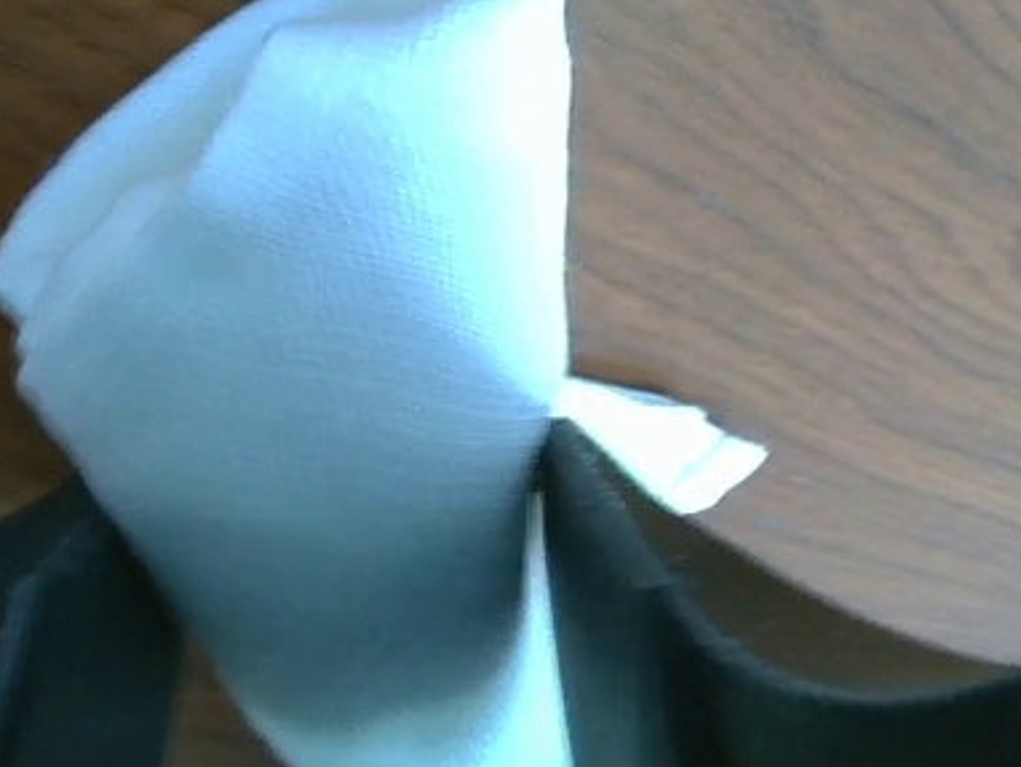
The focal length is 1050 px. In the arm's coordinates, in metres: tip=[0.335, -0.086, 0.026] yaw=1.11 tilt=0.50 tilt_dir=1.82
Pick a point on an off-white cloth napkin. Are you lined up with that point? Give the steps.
Off-white cloth napkin: at (284, 281)
Where the gripper would land: (371, 437)
Gap right in the image ≈ -0.018 m
Gap up in the image ≈ 0.043 m
Image right, in the arm's axes = (cos(yaw), sin(yaw)) = (cos(1.11), sin(1.11)) = (0.445, 0.896)
Image up, in the arm's axes = (-sin(yaw), cos(yaw)) = (-0.896, 0.445)
Move = gap right * image right + gap up * image up = -0.018 * (0.445, 0.896) + 0.043 * (-0.896, 0.445) = (-0.047, 0.003) m
Target = tip + move = (0.335, -0.086) + (-0.047, 0.003) = (0.288, -0.083) m
Distance to move = sqrt((-0.047)^2 + 0.003^2) = 0.047 m
Lined up (within 0.02 m)? 0.047 >= 0.02, so no
